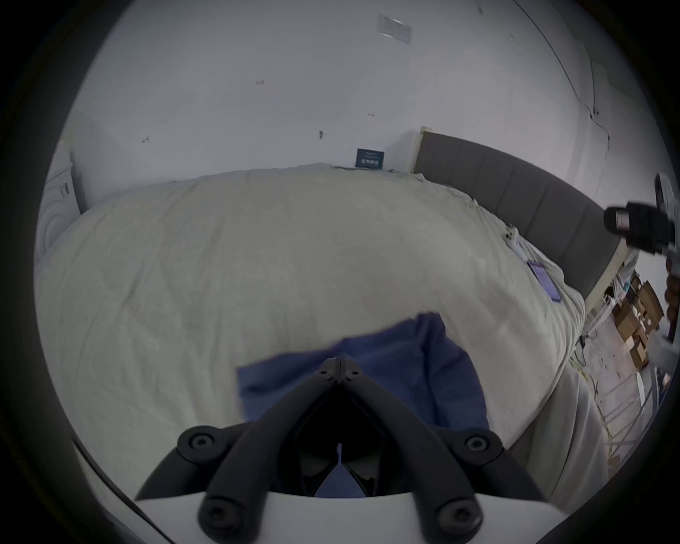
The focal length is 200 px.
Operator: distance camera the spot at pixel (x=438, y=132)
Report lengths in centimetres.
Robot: 103.4 cm
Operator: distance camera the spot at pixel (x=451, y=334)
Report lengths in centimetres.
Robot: 24.6 cm
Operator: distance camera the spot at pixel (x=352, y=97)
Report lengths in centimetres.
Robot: 79.4 cm
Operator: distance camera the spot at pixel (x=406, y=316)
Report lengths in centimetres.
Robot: 26.3 cm
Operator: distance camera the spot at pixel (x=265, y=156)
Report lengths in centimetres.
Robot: 88.1 cm
